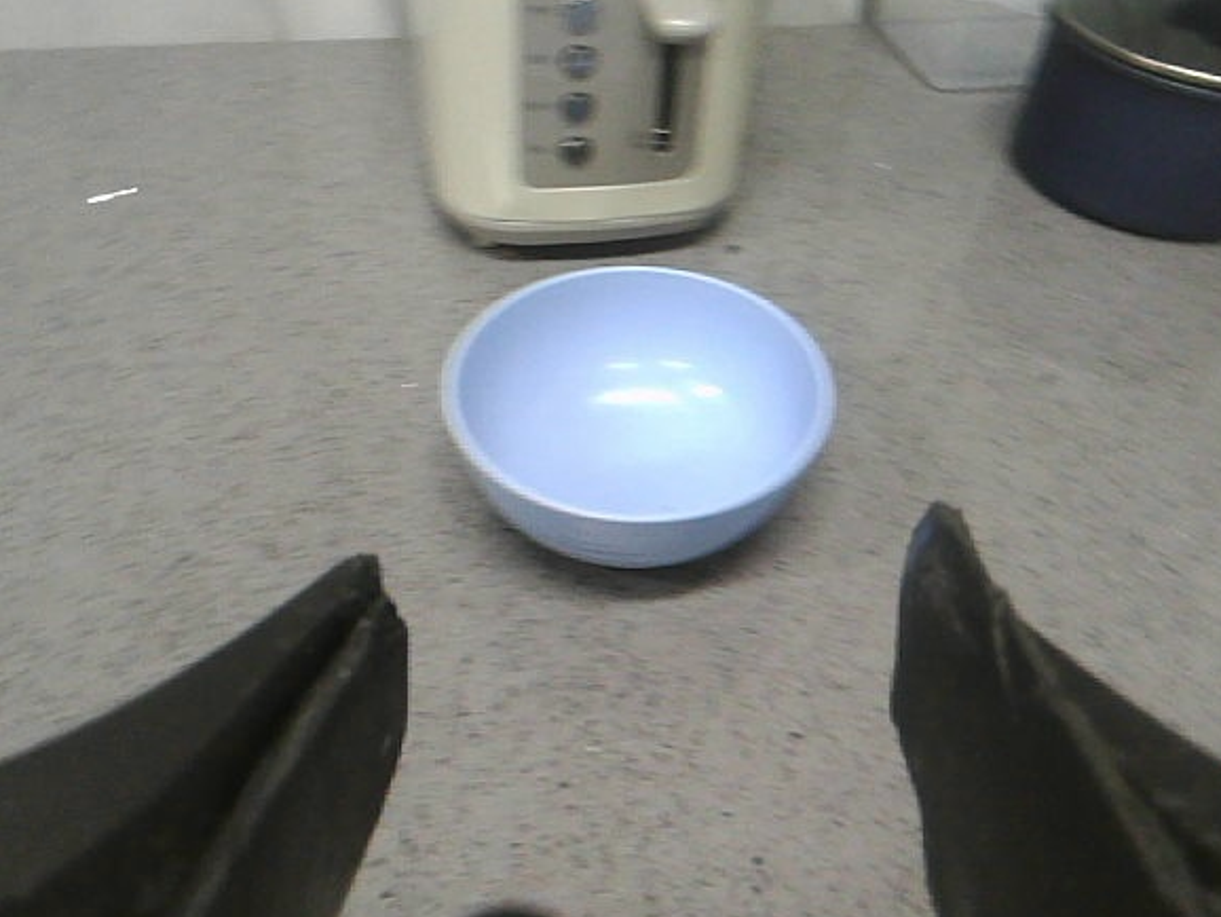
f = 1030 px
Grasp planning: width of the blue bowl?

12.9 cm

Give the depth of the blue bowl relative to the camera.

41.1 cm

